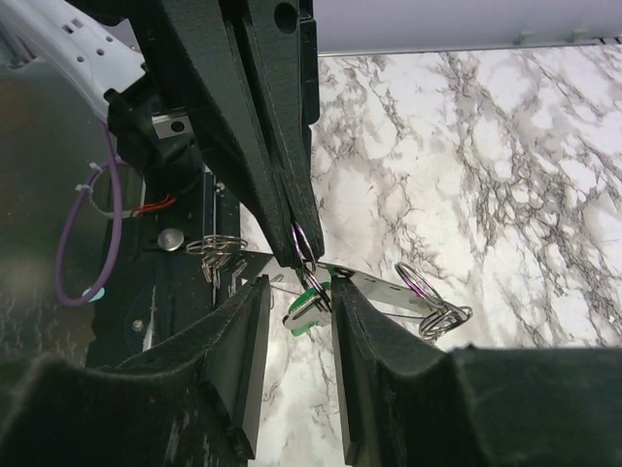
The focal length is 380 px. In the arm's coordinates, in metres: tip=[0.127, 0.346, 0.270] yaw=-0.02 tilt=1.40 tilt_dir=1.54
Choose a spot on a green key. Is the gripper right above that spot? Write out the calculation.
Green key: pixel (309, 307)
Where the gripper would land: (299, 286)
Gap right in the picture ~ 0.004 m
Gap up in the picture ~ -0.006 m
Picture right, in the arm's axes = (cos(yaw), sin(yaw)) = (cos(-0.02), sin(-0.02)) = (1.000, -0.020)
Picture up, in the arm's axes = (-sin(yaw), cos(yaw)) = (0.020, 1.000)
Move = gap right * picture right + gap up * picture up = 0.004 * (1.000, -0.020) + (-0.006) * (0.020, 1.000) = (0.004, -0.006) m
Target = tip + move = (0.127, 0.346) + (0.004, -0.006) = (0.131, 0.340) m
Distance to move = sqrt(0.004**2 + (-0.006)**2) = 0.007 m
Lined up (within 0.02 m)? 0.007 < 0.02, so yes
